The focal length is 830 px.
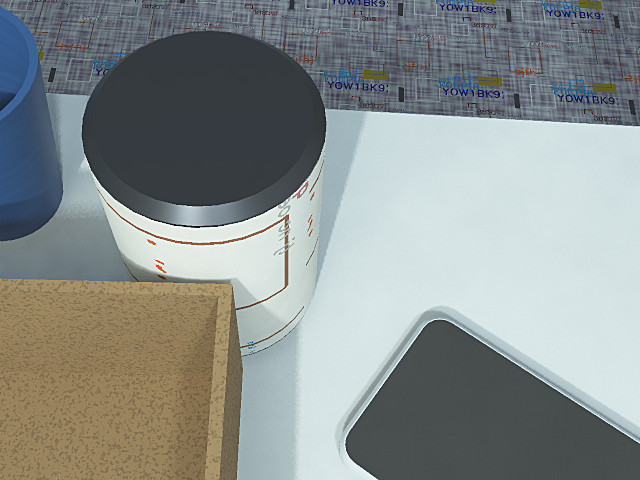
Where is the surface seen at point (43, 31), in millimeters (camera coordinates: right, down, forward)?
(-416, -314, 1254)

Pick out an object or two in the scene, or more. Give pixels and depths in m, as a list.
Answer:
- can (214, 172): 0.240 m

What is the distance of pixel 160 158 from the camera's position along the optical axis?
24.1 centimetres

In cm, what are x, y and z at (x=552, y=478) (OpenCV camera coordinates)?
(8.4, 8.6, 30.2)

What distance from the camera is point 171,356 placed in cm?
30.4

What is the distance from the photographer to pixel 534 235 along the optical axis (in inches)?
14.23

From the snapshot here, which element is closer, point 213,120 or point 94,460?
point 213,120

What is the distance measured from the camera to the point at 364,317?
33.9 centimetres

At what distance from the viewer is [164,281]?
272 millimetres

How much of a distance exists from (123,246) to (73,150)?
0.396 ft

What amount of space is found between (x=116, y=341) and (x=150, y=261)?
0.146 feet

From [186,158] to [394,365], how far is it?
12.7 cm

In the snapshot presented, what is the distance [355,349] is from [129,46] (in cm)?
101.7

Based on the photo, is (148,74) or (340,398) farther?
(340,398)

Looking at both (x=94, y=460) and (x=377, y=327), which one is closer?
(x=94, y=460)

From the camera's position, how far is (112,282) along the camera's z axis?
260 mm

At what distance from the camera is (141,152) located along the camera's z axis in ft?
0.79

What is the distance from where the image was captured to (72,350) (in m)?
0.30
